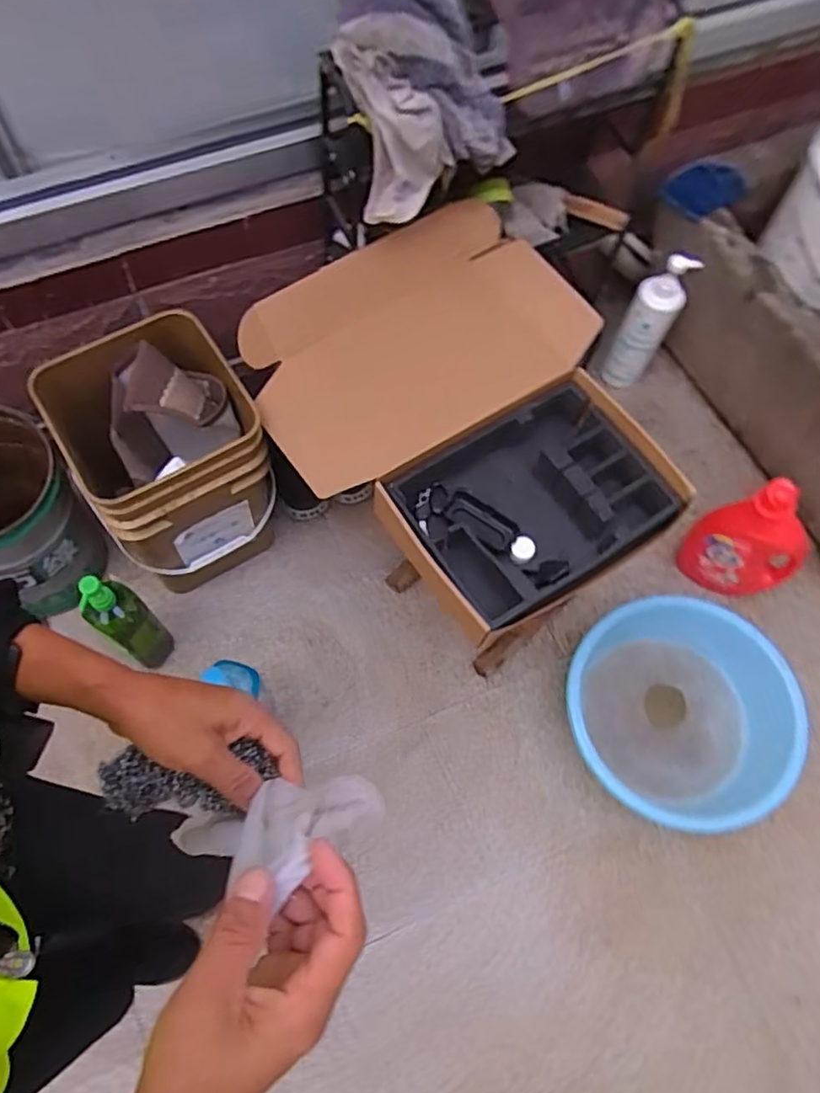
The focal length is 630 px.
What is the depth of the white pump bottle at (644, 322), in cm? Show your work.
Edges: (681, 255), (615, 389)
Real span ~ 29.0 cm
Span in pixels = sqrt((681 - 615)**2 + (389 - 255)**2) = 149 px
Depth = focal length * real span / span in pixels = 630 * 29.0 / 149 = 122.6 cm
